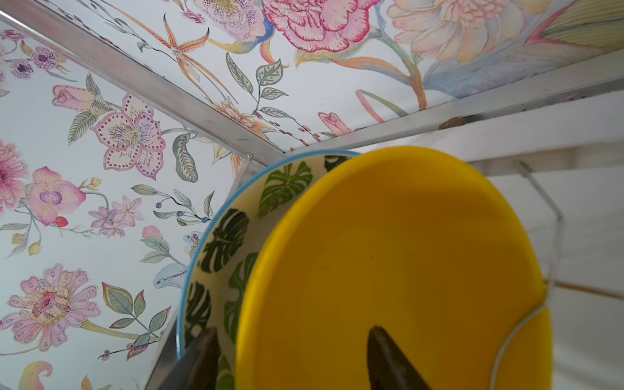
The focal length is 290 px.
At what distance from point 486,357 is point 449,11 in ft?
0.728

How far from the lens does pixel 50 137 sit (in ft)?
1.686

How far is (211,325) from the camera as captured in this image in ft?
0.341

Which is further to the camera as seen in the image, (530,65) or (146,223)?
(146,223)

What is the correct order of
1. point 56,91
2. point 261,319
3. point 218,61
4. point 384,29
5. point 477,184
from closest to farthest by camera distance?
point 261,319 < point 477,184 < point 384,29 < point 218,61 < point 56,91

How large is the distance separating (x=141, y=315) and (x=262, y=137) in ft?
1.501

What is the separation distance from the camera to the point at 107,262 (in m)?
0.568

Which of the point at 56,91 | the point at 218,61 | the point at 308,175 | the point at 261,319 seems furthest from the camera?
the point at 56,91

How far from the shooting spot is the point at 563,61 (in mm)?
220

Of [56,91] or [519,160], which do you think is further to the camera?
[56,91]

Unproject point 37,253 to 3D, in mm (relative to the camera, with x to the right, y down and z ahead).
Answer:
(-533, 106, 514)

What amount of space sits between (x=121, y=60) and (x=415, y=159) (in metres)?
0.666

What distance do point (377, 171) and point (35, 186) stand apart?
69.5 cm

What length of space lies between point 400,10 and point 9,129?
0.692 m

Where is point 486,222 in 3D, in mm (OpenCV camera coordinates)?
(63, 9, 110)

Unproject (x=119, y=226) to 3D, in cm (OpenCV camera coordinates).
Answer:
(-41.1, 6.2, 57.6)

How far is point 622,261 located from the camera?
0.463ft

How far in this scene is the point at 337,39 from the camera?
0.296 metres

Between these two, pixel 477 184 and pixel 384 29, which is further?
pixel 384 29

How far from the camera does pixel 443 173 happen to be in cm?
10.0

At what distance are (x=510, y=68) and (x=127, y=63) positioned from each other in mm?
643

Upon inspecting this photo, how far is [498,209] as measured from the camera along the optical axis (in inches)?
4.21

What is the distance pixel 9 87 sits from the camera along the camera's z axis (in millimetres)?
482
